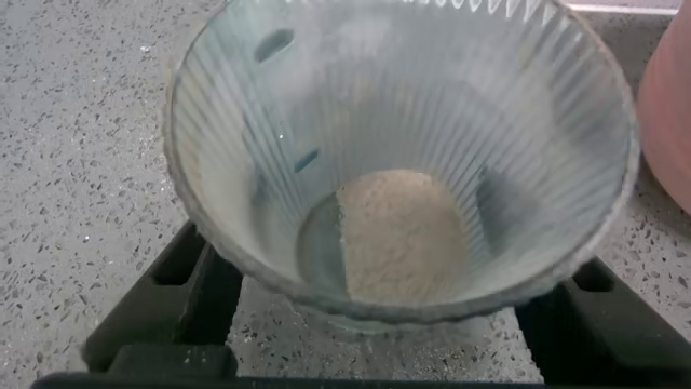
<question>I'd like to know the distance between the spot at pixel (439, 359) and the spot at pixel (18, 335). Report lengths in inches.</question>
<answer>7.0</answer>
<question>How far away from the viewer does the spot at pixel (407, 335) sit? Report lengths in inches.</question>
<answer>5.7</answer>
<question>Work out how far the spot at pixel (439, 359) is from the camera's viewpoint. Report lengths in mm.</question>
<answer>140</answer>
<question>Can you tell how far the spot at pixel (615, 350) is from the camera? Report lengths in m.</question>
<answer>0.063</answer>
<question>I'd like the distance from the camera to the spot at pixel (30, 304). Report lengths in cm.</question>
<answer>15.4</answer>
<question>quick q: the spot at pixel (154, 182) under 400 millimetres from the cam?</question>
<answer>Yes</answer>
